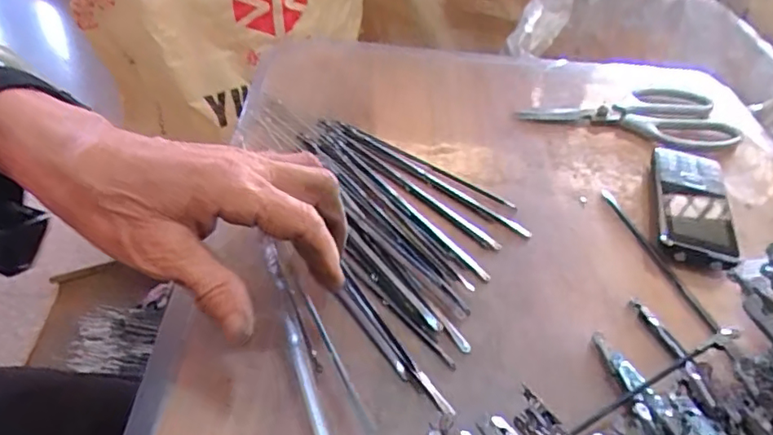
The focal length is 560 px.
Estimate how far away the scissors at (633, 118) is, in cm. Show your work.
Edges: (522, 109), (727, 148)
True size across the view ≈ 19.1 cm
Size in the image = √((727 - 522)² + (148 - 109)²) = 209 px
Depth = focal length × true size / size in the image = 560 × 19.1 / 209 = 51.2 cm
